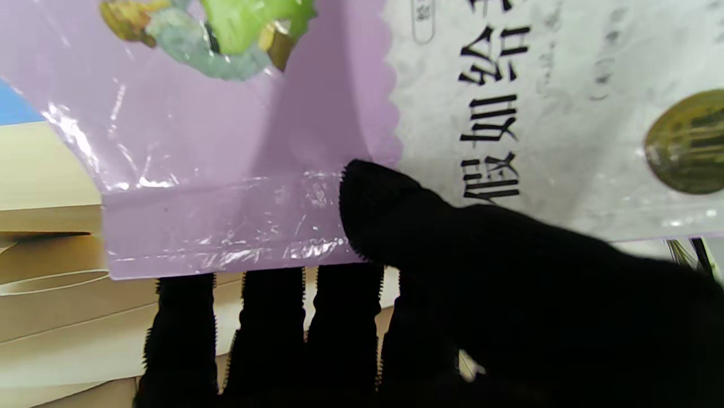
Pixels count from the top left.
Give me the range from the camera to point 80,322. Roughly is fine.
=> About 12 in
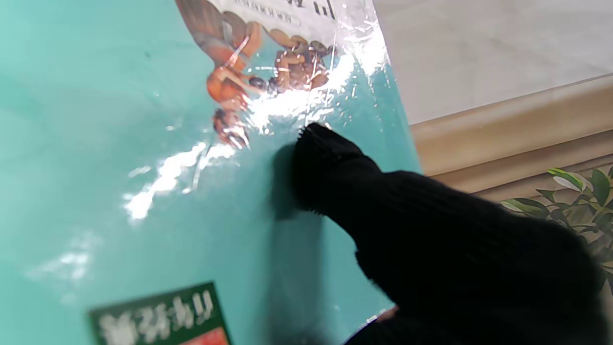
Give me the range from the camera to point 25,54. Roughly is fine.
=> About 2 in
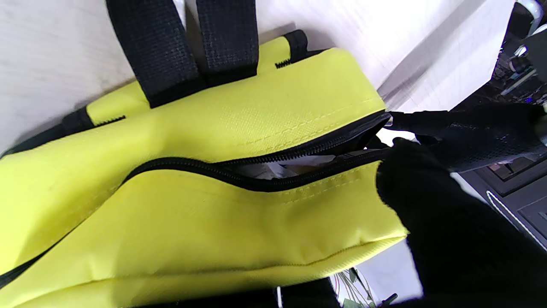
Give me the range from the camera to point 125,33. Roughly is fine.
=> About 3 in
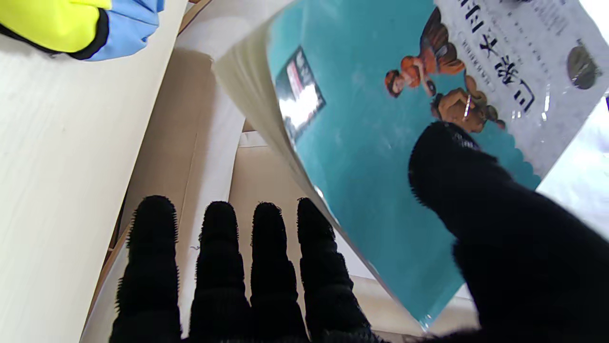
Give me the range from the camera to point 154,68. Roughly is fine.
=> About 16 in
